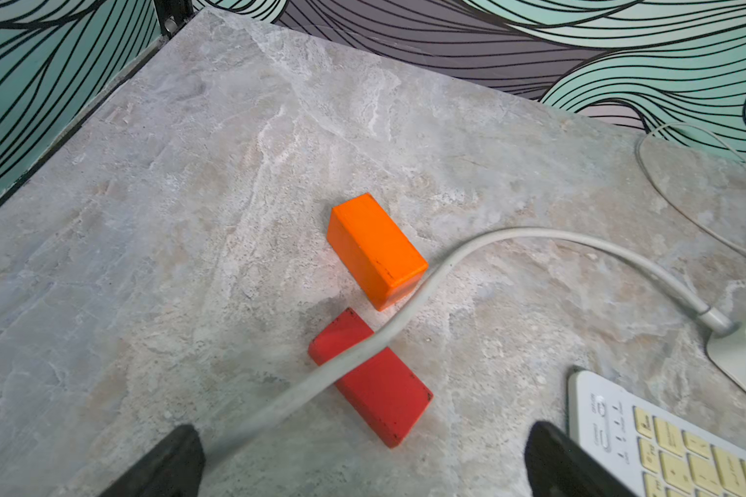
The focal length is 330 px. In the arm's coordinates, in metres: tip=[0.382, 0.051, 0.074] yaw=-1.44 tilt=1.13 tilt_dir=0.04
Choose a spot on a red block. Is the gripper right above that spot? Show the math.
Red block: pixel (372, 377)
Where the gripper would land: (335, 467)
Gap right in the image ≈ 0.016 m
Gap up in the image ≈ 0.034 m
Image right, in the arm's axes = (cos(yaw), sin(yaw)) = (cos(-1.44), sin(-1.44)) = (0.130, -0.991)
Image up, in the arm's axes = (-sin(yaw), cos(yaw)) = (0.991, 0.130)
Move = gap right × image right + gap up × image up = 0.016 × (0.130, -0.991) + 0.034 × (0.991, 0.130) = (0.036, -0.011) m
Target = tip + move = (0.382, 0.051) + (0.036, -0.011) = (0.418, 0.040) m
Length of the move = √(0.036² + (-0.011)²) = 0.038 m
Lined up (within 0.02 m)? 0.038 ≥ 0.02, so no
